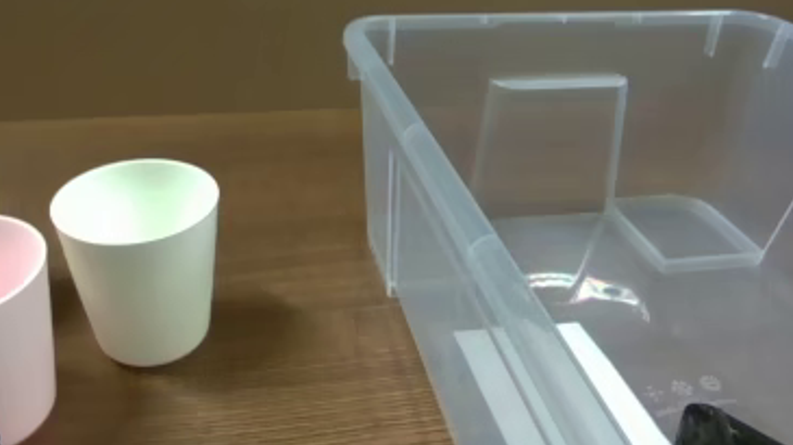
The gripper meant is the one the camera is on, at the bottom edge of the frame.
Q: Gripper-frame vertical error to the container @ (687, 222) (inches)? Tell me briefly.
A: Move the gripper 6.1 in down.
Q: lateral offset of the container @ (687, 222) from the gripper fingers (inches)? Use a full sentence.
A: Measured left/right from the fingertips, the container @ (687, 222) sits 9.3 in to the right.
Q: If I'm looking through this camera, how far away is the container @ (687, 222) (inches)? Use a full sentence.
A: The distance between the lens and the container @ (687, 222) is 18.6 in.
